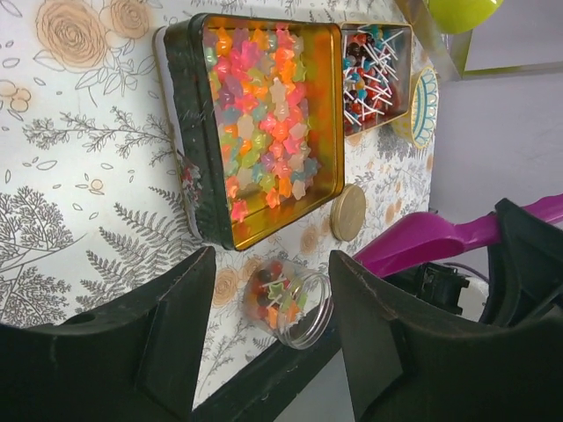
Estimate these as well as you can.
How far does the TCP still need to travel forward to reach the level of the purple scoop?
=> 9.4 cm.
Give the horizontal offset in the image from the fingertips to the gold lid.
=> 10.5 cm to the right.
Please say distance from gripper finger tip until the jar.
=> 21.2 cm.
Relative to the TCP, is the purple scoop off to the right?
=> Yes.
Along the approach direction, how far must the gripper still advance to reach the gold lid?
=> 24.0 cm.
